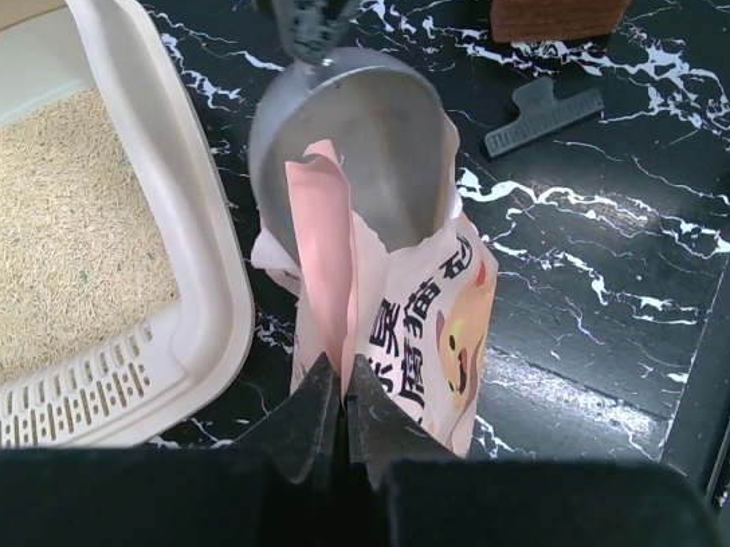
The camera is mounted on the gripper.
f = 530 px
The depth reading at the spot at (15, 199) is 46.7 cm.
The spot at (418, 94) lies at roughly 19.5 cm from the camera.
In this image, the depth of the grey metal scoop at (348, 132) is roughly 18.8 cm.
